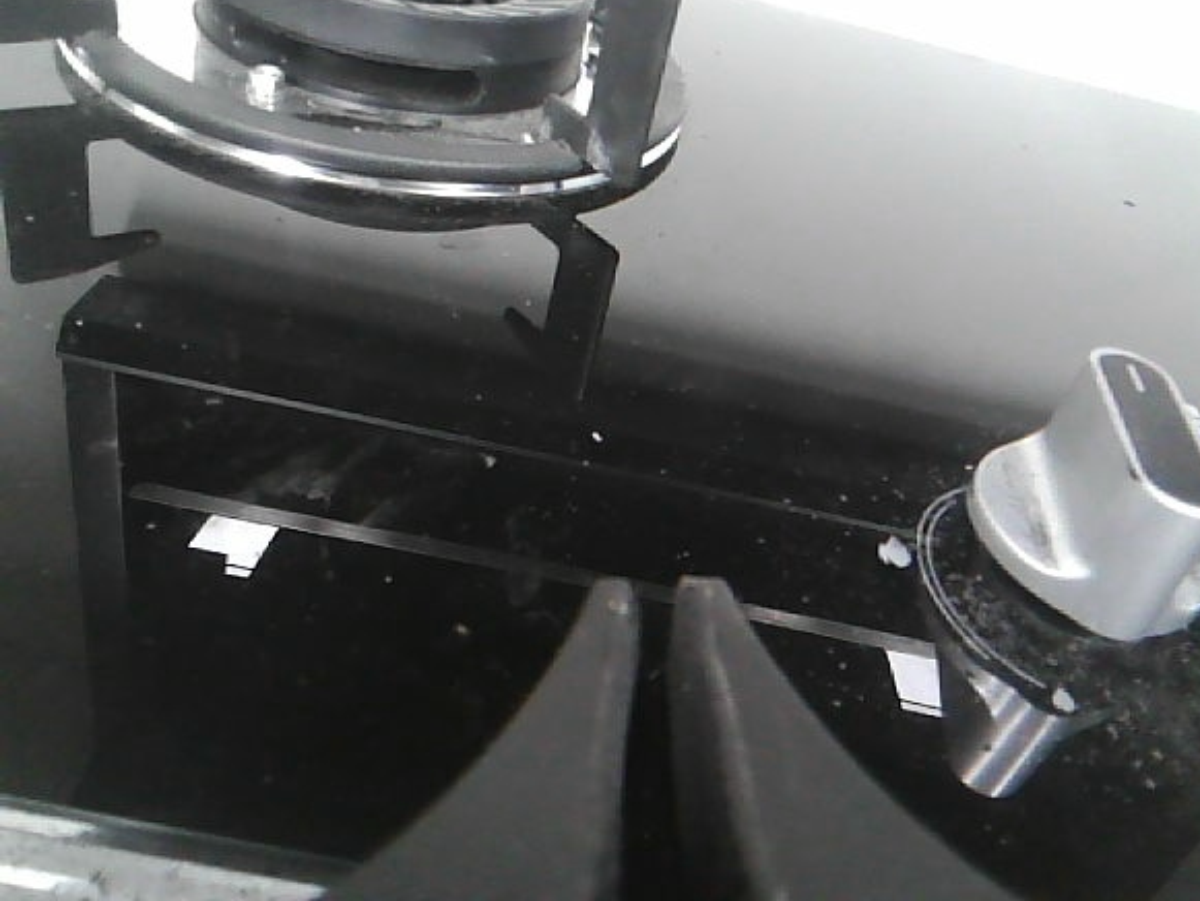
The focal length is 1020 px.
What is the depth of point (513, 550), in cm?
17.1
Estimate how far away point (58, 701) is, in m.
0.134
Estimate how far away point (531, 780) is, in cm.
7.3
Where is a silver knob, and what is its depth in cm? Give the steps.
Location: (1108, 499)
Opposite edges: (1031, 593), (1193, 434)
Apparent span = √((1193 − 1031)² + (593 − 434)²) = 227 px
True span ≈ 3.8 cm
Depth = focal length × true span / apparent span = 1020 × 3.8 / 227 = 17.1 cm
